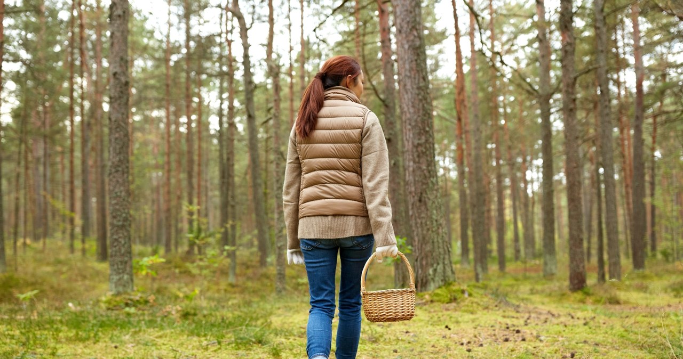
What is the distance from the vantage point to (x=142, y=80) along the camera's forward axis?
18703mm

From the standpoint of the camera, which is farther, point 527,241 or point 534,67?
point 527,241

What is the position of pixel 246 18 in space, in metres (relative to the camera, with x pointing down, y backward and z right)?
(-4.54, -12.90, -2.69)

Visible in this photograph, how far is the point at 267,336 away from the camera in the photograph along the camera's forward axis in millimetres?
4605

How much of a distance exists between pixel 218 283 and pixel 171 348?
350 inches

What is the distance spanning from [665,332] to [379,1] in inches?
294

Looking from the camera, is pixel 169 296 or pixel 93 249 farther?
pixel 93 249

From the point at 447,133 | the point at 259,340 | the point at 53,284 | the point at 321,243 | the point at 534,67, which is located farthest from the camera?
the point at 447,133

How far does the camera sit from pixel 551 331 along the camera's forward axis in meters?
5.00

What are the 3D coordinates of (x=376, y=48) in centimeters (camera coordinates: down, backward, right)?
(-495, -1727, 134)

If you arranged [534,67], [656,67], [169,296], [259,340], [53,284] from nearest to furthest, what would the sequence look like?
[259,340] → [169,296] → [53,284] → [656,67] → [534,67]

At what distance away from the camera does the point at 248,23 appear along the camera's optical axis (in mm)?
12453

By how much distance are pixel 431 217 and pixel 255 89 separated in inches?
275

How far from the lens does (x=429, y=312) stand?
241 inches

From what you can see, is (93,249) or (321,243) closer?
(321,243)

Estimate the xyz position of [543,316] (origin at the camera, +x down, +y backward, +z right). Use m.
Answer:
(1.90, -6.34, 2.81)

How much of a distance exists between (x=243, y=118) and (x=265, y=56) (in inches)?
590

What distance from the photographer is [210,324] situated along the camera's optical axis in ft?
17.4

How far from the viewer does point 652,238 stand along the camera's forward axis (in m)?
21.3

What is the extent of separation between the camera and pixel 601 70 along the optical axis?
35.8 ft

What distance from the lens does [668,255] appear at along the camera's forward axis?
62.2 feet

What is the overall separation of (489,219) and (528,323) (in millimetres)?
23013

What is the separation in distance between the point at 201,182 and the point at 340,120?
108ft
